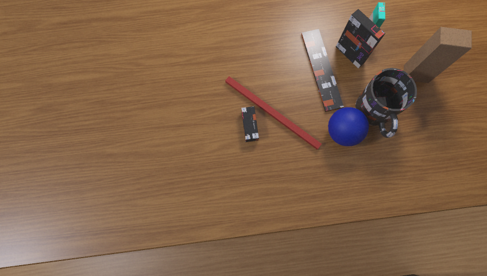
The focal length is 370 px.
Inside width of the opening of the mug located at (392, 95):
6.6 centimeters
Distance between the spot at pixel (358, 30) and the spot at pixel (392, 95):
13.6 centimeters
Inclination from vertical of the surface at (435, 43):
0°
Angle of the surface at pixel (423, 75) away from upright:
0°
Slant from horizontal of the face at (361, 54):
90°
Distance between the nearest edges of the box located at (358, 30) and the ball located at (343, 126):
9.4 centimeters
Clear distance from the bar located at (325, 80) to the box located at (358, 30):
2.2 centimeters
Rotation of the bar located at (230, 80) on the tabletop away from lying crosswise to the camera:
38°
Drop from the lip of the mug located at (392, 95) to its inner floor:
8.7 centimeters
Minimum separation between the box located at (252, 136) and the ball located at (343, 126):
11.9 centimeters
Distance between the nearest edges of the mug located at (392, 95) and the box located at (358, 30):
4.4 centimeters
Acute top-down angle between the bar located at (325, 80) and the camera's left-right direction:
76°
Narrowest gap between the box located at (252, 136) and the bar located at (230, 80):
0.9 centimeters
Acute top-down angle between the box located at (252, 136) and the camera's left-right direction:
83°
